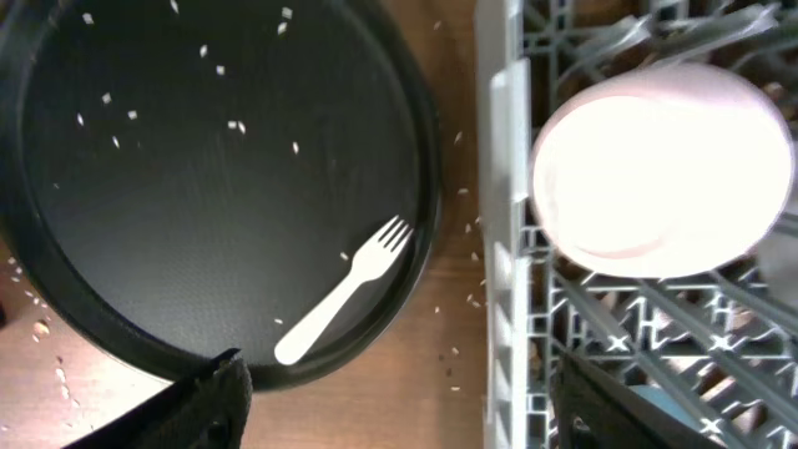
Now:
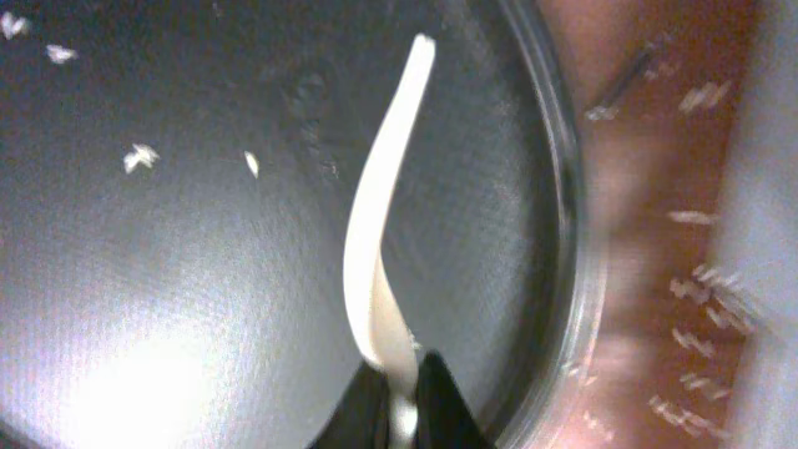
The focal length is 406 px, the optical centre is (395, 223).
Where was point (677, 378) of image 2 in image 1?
[469, 284]
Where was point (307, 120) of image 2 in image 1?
[297, 154]
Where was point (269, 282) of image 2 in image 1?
[273, 232]
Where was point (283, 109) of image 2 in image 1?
[287, 149]
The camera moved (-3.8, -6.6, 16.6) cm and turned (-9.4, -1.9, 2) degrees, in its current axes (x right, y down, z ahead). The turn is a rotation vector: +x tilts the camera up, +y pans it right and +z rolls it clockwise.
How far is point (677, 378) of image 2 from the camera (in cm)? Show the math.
Same point in image 1: (469, 284)
Lens distortion: small
With the camera's turn undone = (469, 284) rotated by (9.4, 1.9, -2) degrees = (483, 214)
Shift in x = 483 − 677 = -194 px
Pixels from centre = 483 − 395 = 88 px
Depth = (focal length × move right − pixels from centre × move ahead) ÷ shift = (406 × (-3.8) − 88 × 16.6) ÷ (-194) = (-1542.8 − 1460.8) ÷ (-194) = -3003.6 ÷ (-194) = 15.5 cm
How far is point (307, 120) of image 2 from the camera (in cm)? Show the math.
Same point in image 1: (297, 154)
Lens distortion: small
With the camera's turn undone = (297, 154) rotated by (9.4, 1.9, -2) degrees = (304, 87)
Shift in y = 87 − 120 = -33 px
Pixels from centre = 87 − 223 = -136 px
Depth = (focal length × move down − pixels from centre × move ahead) ÷ shift = (406 × (-6.6) − (-136) × 16.6) ÷ (-33) = (-2679.6 − (-2257.6)) ÷ (-33) = -422 ÷ (-33) = 12.8 cm
